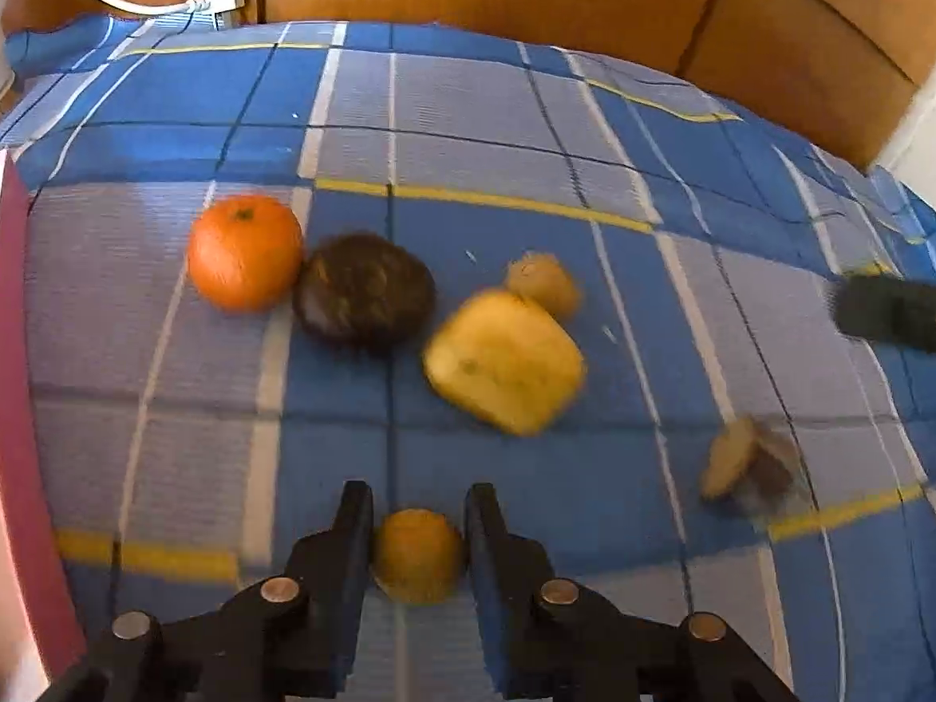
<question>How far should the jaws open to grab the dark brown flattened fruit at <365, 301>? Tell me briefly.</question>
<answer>Something like 4.4 centimetres.</answer>
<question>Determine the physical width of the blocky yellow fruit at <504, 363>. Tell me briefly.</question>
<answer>Something like 4.5 centimetres.</answer>
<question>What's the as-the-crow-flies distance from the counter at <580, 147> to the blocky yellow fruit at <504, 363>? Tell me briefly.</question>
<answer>Estimated: 18.0 centimetres.</answer>
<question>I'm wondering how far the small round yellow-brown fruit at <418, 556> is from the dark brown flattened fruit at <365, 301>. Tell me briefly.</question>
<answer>~7.6 centimetres</answer>
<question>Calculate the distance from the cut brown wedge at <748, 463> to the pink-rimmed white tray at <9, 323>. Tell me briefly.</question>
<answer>Close to 25.0 centimetres.</answer>
